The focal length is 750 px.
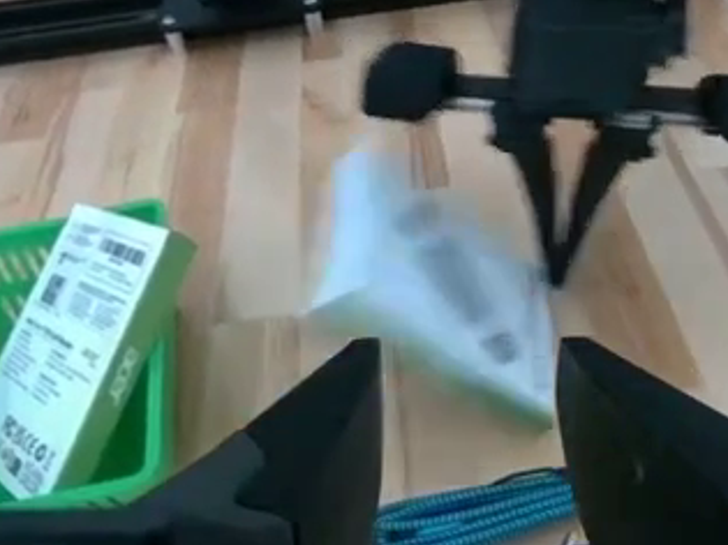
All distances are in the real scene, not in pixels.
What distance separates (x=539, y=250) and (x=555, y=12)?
0.122 meters

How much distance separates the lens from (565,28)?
25.7 centimetres

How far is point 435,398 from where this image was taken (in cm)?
33.1

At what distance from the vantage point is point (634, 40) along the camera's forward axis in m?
0.253

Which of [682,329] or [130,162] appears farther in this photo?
[130,162]

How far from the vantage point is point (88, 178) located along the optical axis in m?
0.479

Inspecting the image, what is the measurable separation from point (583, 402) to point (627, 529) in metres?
0.017

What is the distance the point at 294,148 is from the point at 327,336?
0.155 metres

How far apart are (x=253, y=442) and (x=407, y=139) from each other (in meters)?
0.403

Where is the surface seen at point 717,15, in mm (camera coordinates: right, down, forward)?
(256, -186, 517)

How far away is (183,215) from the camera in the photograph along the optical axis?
44.1 centimetres

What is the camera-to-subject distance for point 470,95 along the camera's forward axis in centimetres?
33.9

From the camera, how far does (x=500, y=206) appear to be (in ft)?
1.345

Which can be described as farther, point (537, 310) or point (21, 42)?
point (21, 42)

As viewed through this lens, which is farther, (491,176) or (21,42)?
(21,42)

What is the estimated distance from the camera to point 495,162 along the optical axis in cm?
43.6

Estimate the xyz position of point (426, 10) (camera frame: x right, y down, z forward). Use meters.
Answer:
(0.049, -0.204, 0.573)
